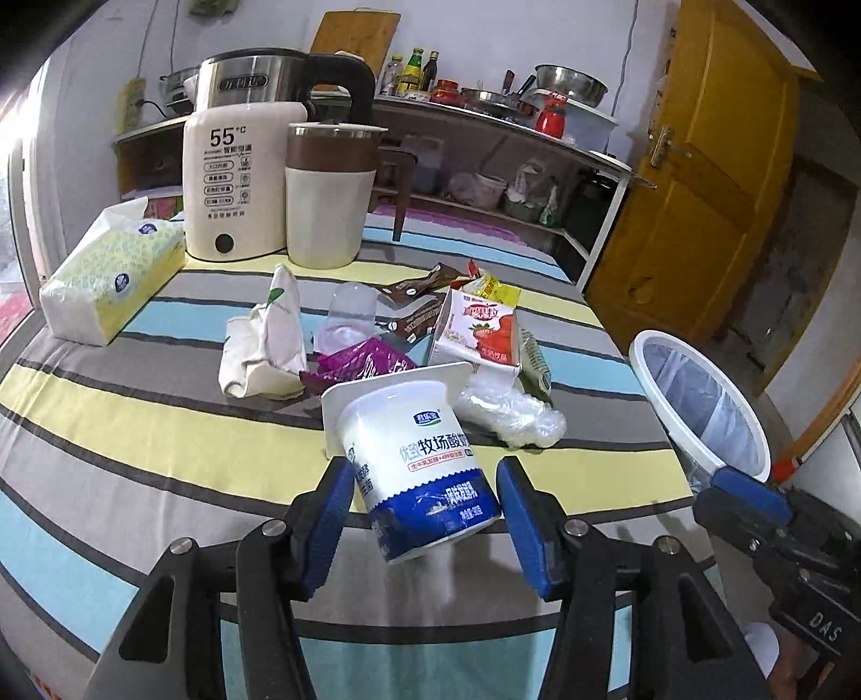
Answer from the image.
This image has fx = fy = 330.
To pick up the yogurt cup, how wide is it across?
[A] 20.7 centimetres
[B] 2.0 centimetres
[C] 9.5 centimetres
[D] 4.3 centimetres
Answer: D
